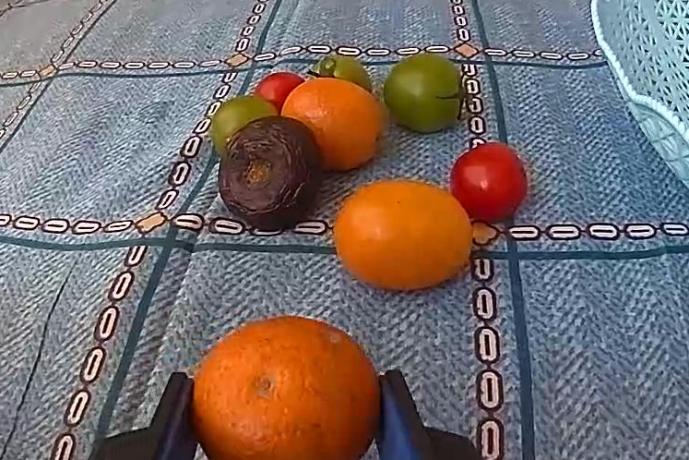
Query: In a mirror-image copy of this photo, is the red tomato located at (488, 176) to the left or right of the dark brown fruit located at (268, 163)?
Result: left
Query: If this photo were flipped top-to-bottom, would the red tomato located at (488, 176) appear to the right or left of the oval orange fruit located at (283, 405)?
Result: right
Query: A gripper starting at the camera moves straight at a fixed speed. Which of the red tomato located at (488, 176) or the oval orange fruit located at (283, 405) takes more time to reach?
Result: the red tomato
